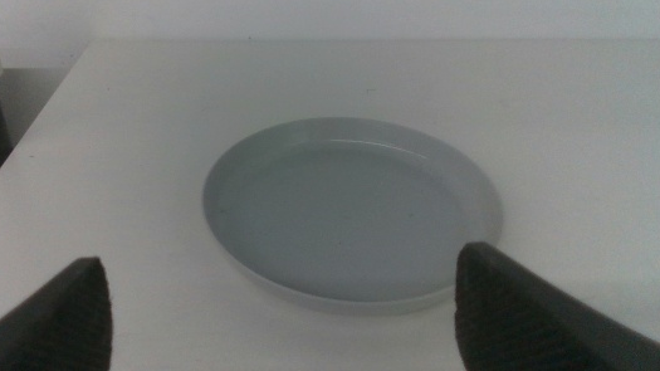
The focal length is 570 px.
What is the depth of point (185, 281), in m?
0.326
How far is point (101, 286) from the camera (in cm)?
11.2
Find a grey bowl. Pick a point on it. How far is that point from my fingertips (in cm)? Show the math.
Where the fingertips would meet: pixel (288, 293), depth: about 11.9 cm
Grey bowl: pixel (350, 203), depth: about 38.5 cm
Forward = object depth - fingertip depth = 38.5 - 11.9 = 26.6 cm
Right of the fingertips: about 5.0 cm
Down from the fingertips: about 0.8 cm
Straight-line distance = sqrt(forward^2 + right^2 + down^2) = sqrt(26.6^2 + 5.0^2 + 0.8^2) = 27.1 cm
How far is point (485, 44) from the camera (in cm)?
62.4
